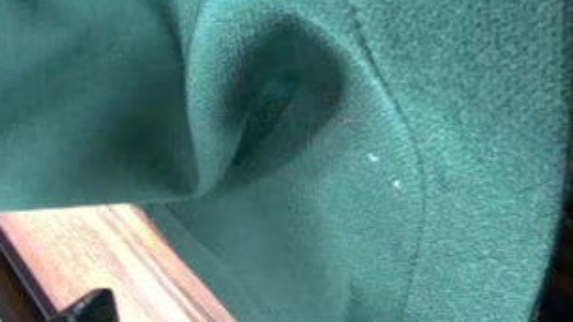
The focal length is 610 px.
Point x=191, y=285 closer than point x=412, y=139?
nope

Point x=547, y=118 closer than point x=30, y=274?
yep

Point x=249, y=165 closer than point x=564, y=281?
nope

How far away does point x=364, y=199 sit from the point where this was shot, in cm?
10.4 cm

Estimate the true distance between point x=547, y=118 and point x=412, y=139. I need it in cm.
2.1 cm

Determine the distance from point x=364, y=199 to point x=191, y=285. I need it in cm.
12.3 cm

